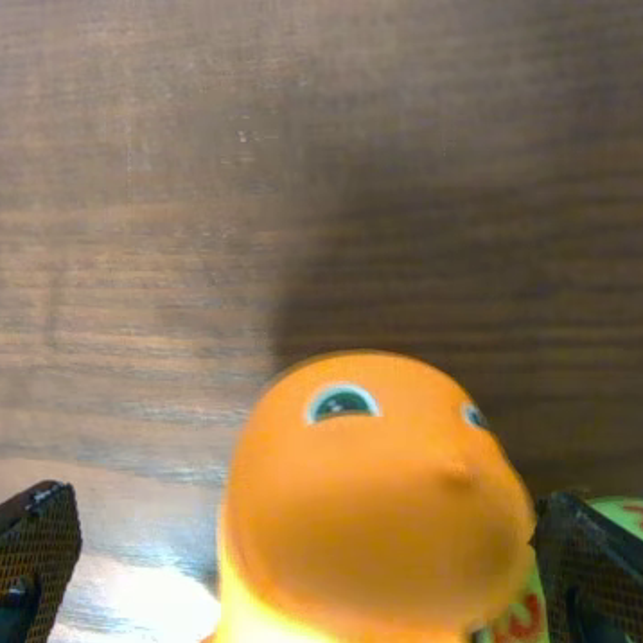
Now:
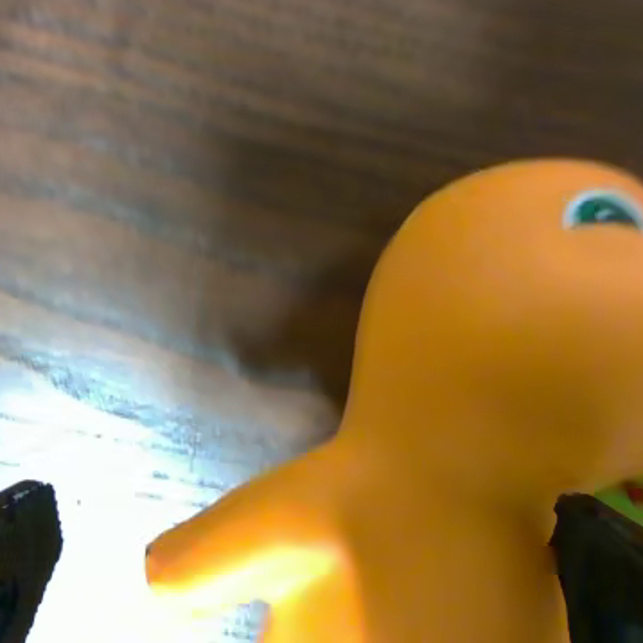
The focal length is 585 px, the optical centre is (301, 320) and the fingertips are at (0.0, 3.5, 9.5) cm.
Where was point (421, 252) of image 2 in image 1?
[241, 457]
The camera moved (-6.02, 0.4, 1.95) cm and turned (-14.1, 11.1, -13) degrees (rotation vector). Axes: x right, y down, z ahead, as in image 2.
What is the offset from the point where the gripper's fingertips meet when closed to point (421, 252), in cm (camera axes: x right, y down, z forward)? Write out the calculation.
In image 1: (241, 457)
Lens distortion: small
With the camera's turn undone = (241, 457) rotated by (14.1, -11.1, 13) degrees = (112, 284)
Disparity in x = 112 - 421 = -309 px
Pixels from centre = 112 - 301 = -189 px
Depth = (focal length · move right - pixels from centre · move ahead) / disparity = (585 · (-6.02) - (-189) · 1.95) / (-309) = (-3521.7 - (-368.55)) / (-309) = -3153.15 / (-309) = 10.2 cm
Right of the camera = (x - centre x) · depth / focal length = (421 - 301) · 10.2 / 585 = 2.1 cm
Down from the camera = (y - centre y) · depth / focal length = (252 - 320) · 10.2 / 585 = -1.2 cm
From the fingertips = (right, down, depth) - fingertips = (2.1, -1.2, 10.2) - (0.0, 3.5, 9.5) = (2.1, -4.7, 0.7) cm
Between the fingers? no
